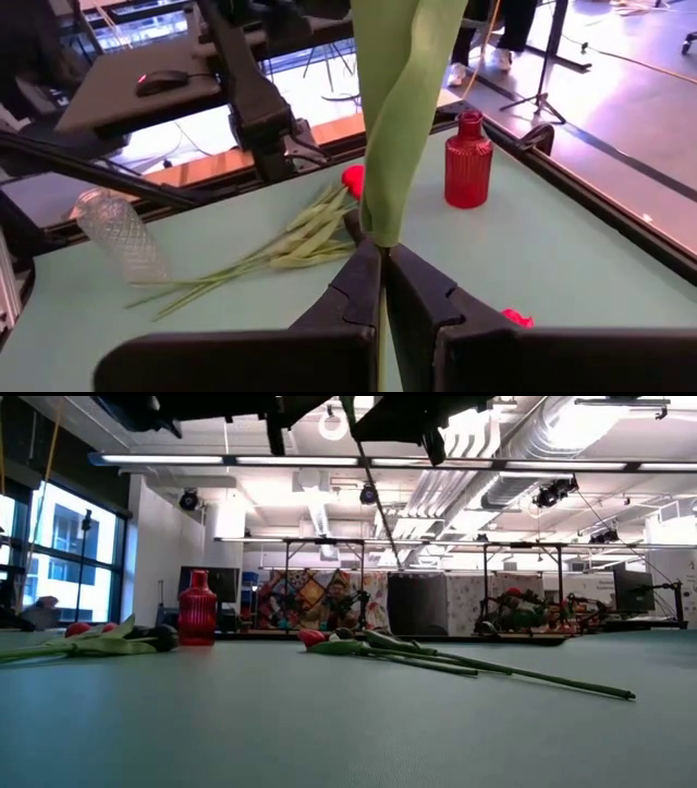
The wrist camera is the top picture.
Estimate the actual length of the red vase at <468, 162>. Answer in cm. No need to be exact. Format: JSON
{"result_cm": 13}

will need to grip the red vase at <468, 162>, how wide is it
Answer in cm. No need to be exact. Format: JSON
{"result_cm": 6}

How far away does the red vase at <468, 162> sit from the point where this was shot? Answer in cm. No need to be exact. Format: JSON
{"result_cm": 44}

